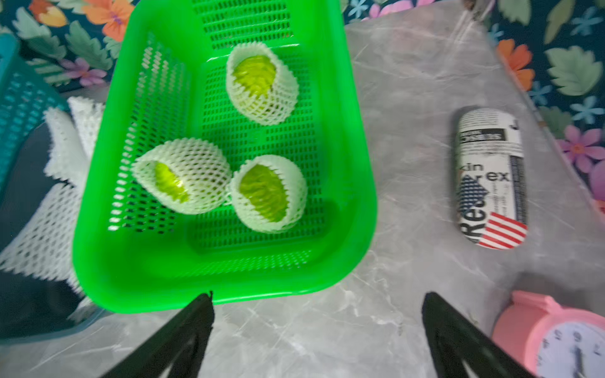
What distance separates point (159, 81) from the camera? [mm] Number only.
275
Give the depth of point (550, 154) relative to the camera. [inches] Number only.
10.5
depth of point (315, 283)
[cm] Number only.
16.4
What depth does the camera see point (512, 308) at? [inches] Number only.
8.5
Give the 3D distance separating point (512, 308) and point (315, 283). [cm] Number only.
21.4
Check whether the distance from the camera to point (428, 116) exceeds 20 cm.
yep
